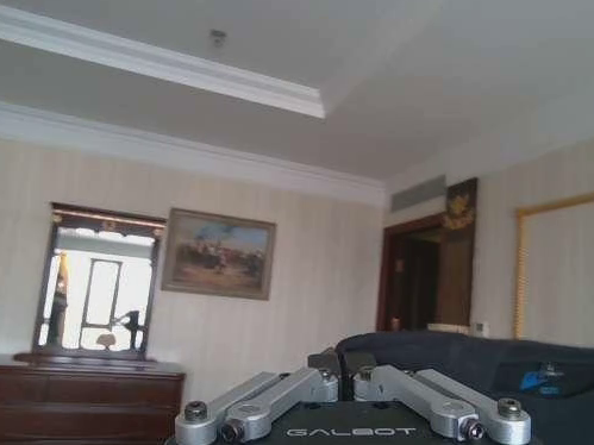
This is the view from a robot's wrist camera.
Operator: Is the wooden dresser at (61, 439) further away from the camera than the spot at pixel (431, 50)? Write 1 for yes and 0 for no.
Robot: 1
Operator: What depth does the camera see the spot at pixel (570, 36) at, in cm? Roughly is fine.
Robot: Approx. 188 cm
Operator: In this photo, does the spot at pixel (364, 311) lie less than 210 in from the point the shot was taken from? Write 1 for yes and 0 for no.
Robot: 1
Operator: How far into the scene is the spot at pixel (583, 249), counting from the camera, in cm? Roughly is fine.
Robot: Approx. 211 cm
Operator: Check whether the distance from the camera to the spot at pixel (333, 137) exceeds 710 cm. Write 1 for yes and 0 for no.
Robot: 0
